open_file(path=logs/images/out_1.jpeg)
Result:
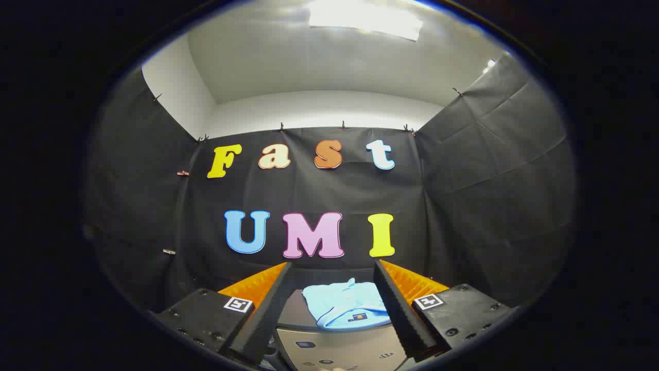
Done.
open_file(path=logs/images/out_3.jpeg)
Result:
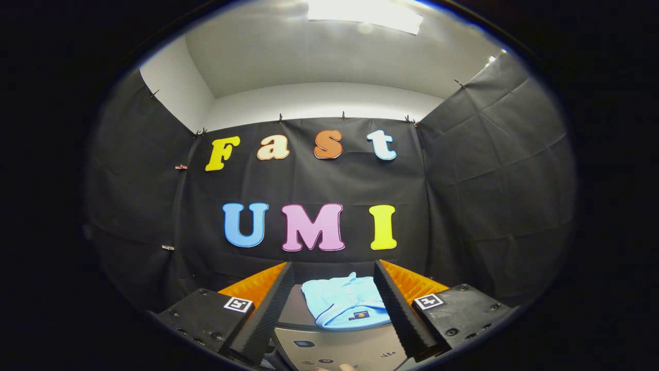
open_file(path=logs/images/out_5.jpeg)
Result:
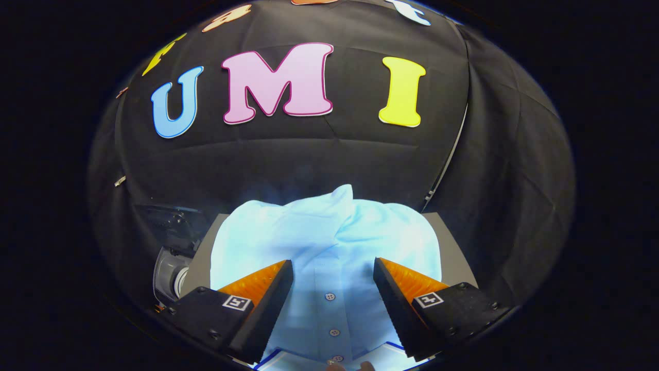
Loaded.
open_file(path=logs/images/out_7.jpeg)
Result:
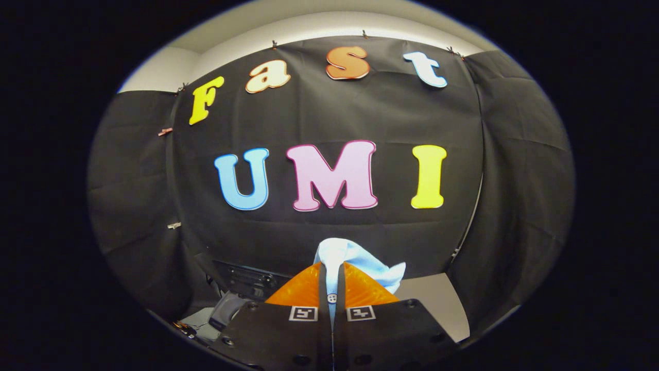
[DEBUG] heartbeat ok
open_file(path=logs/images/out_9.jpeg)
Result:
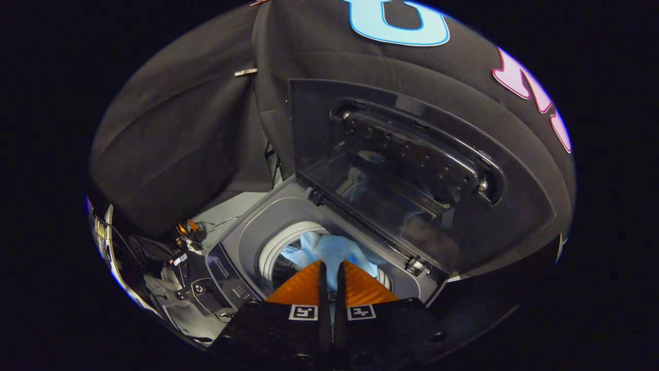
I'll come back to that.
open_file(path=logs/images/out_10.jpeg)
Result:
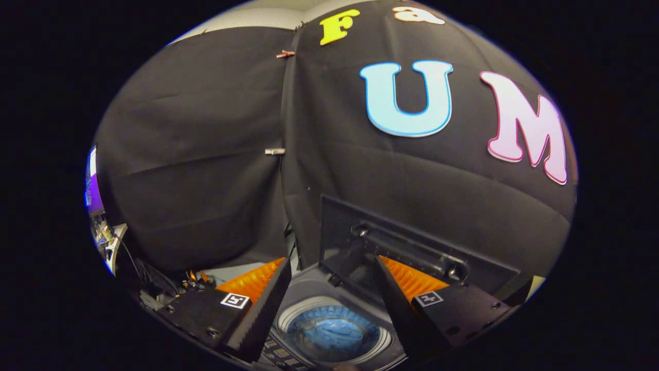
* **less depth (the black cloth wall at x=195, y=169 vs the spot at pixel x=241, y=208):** The black cloth wall at x=195, y=169
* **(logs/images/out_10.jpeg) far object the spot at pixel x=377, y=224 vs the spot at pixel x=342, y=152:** The spot at pixel x=342, y=152
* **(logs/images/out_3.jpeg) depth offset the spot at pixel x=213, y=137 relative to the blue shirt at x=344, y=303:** 84 cm
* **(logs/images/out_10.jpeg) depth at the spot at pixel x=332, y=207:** 28 cm
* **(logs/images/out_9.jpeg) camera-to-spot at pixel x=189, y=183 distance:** 78 cm
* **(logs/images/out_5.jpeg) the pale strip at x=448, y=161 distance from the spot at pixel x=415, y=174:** 17 cm
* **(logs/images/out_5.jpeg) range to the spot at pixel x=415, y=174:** 61 cm
